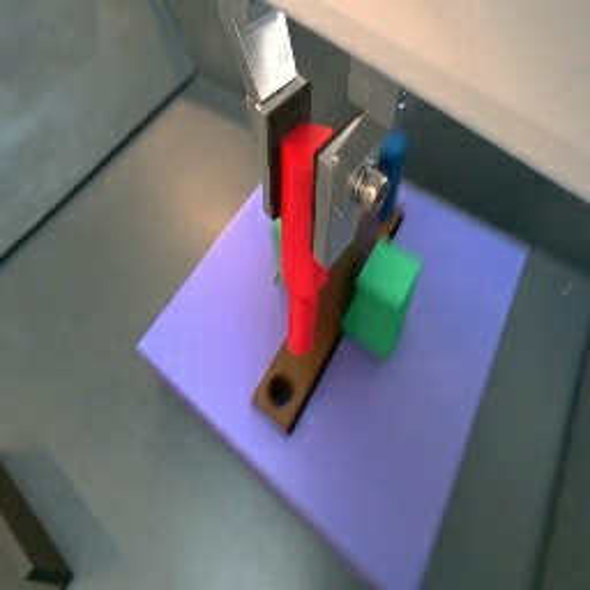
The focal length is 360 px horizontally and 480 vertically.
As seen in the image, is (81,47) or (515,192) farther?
(81,47)

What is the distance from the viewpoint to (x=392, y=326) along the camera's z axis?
23.5 centimetres

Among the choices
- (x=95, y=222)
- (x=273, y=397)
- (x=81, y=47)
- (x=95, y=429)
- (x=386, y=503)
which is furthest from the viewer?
(x=81, y=47)

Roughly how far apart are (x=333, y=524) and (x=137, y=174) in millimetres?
385

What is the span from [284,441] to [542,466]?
206 millimetres

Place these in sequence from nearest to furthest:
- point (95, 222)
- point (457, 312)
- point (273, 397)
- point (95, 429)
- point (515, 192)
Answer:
point (273, 397)
point (457, 312)
point (95, 429)
point (515, 192)
point (95, 222)

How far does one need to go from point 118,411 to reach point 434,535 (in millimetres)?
262

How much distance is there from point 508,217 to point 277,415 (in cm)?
29.2

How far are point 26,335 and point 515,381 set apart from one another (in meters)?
0.463

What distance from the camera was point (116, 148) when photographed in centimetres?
47.3

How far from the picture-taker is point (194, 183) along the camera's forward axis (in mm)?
437

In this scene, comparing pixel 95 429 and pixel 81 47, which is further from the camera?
pixel 81 47

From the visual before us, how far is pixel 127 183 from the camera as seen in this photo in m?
0.444

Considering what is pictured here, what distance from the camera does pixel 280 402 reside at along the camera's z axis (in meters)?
0.261

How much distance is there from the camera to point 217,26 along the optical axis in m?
0.461

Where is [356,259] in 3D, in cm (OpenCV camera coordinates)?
(4.4, -1.7, 23.7)

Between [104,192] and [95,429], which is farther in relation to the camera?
[104,192]

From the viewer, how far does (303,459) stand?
0.782ft

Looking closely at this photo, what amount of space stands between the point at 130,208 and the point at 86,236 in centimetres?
5.4

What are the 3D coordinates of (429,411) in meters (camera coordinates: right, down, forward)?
(0.097, 0.061, 0.247)

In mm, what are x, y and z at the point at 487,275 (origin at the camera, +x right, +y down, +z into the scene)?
(162, -12, 292)

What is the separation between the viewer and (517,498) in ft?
0.885

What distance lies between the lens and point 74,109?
44.4cm
